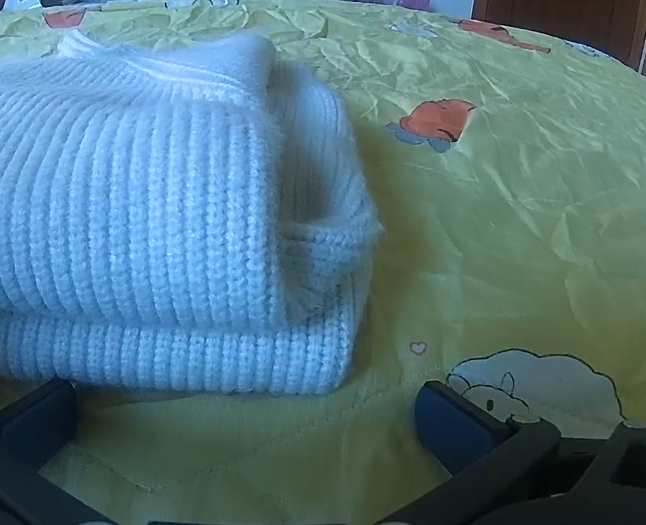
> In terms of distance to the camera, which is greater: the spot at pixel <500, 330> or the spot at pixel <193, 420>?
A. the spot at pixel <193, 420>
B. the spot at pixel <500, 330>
B
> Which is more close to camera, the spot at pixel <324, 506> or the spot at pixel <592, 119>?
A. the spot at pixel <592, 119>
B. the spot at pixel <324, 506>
B
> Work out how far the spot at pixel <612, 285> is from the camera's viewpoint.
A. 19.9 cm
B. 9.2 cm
A
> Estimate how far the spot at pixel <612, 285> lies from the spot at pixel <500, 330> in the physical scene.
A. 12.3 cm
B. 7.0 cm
B
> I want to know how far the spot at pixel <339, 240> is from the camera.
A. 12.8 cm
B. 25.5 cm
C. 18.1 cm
A
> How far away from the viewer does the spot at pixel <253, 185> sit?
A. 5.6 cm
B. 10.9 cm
B
